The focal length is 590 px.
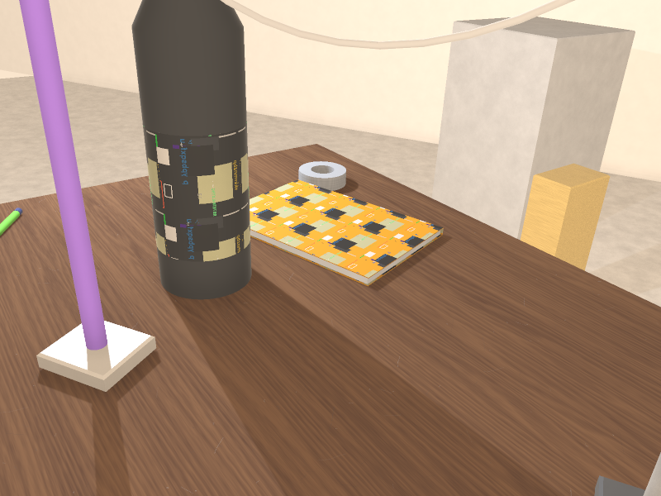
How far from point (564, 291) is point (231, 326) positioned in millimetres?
324

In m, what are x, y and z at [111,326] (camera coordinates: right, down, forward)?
(-0.177, 0.064, 0.481)

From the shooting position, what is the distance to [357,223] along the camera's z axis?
68.2 cm

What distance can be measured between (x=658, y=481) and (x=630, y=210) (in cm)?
256.9

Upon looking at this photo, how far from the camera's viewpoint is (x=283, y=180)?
81.9 centimetres

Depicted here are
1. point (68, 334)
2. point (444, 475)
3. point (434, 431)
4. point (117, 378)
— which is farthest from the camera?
point (68, 334)

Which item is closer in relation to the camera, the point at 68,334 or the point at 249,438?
the point at 249,438

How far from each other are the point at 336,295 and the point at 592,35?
1750 mm

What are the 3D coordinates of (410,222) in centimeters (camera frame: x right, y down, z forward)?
(9.2, -2.9, 68.9)

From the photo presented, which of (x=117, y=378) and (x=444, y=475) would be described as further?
(x=117, y=378)

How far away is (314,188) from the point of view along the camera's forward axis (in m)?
0.773

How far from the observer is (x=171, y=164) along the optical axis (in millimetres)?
490

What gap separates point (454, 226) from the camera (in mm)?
706

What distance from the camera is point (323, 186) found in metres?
0.786

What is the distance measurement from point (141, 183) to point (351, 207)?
289 mm

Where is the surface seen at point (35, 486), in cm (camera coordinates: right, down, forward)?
(-17.9, 14.4, 36.0)

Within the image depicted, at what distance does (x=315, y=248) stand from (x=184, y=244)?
152mm

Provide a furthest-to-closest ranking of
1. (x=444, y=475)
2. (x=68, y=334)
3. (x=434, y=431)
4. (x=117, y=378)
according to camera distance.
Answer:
(x=68, y=334) → (x=117, y=378) → (x=434, y=431) → (x=444, y=475)

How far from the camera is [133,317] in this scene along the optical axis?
1.703 feet

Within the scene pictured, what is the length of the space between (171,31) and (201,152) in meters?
0.095

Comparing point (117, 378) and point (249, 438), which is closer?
point (249, 438)

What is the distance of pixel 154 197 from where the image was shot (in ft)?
1.707

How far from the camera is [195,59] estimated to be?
1.477ft
